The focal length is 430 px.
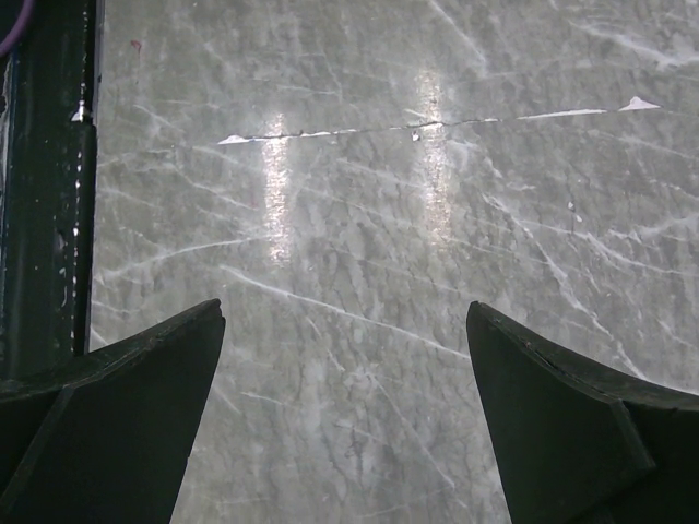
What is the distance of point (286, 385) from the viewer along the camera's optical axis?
0.305 m

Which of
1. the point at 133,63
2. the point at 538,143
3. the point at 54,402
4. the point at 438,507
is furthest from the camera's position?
the point at 133,63

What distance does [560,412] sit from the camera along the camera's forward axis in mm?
80

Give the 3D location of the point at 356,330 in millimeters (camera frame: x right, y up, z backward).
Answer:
(-1, -50, -305)

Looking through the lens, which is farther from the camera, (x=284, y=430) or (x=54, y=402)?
(x=284, y=430)

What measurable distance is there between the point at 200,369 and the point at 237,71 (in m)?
0.285

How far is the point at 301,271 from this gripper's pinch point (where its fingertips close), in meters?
0.169

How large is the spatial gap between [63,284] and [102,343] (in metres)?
0.057

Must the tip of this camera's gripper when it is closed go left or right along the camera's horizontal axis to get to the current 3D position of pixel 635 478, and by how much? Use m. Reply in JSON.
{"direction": "right", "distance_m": 0.044}

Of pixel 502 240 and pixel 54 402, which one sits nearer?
pixel 54 402

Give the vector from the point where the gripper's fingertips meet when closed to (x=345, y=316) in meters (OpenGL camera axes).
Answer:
(-0.003, -0.022, -0.158)

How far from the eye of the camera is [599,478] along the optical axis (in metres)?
0.067

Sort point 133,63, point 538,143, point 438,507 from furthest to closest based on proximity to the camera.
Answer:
point 133,63
point 538,143
point 438,507

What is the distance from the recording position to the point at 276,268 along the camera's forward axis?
317 mm

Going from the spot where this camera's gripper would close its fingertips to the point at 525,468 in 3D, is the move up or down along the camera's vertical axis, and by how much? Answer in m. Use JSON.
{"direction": "down", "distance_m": 0.029}

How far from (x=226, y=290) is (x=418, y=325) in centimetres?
14.3

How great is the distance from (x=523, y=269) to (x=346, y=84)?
0.628ft

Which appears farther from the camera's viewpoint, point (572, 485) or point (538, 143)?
point (538, 143)

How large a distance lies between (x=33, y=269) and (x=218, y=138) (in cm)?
17.8

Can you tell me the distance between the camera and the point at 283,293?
0.314 meters

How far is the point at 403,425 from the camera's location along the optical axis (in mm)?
293

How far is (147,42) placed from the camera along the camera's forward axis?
35.3cm

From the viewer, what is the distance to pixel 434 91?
1.061 feet

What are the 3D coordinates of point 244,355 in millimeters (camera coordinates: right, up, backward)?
(-82, -69, -311)

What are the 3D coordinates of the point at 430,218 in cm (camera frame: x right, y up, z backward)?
(5.3, 3.0, -31.1)

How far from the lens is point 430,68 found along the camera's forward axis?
326 millimetres

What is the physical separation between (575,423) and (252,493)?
0.283 metres
